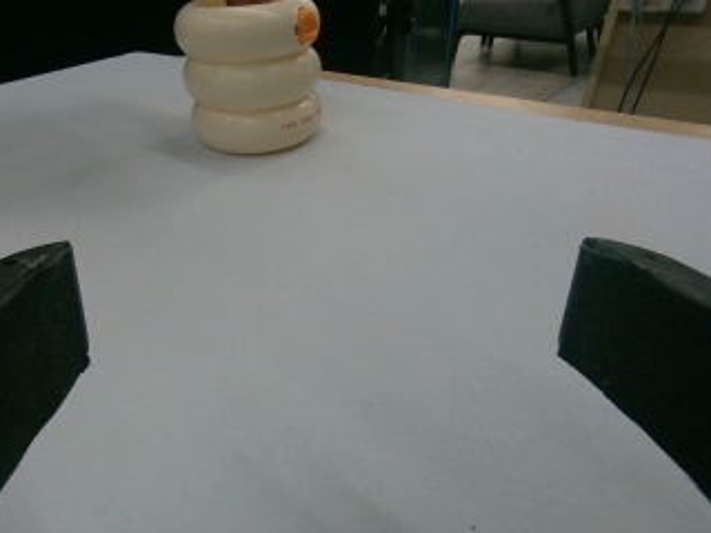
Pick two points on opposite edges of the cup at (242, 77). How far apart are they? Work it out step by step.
Actual span ≈ 9.8 cm
Endpoints: (183, 77), (318, 77)
Span in the image = 318 − 183 = 135 px
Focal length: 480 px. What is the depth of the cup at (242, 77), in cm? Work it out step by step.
Depth = focal length × actual span / span in the image = 480 × 9.8 / 135 = 34.8 cm
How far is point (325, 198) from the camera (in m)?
0.300
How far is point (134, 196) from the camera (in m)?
0.321
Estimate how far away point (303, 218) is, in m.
0.281
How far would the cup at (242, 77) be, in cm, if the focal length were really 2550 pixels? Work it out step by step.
Depth = focal length × actual span / span in the image = 2550 × 9.8 / 135 = 185.1 cm
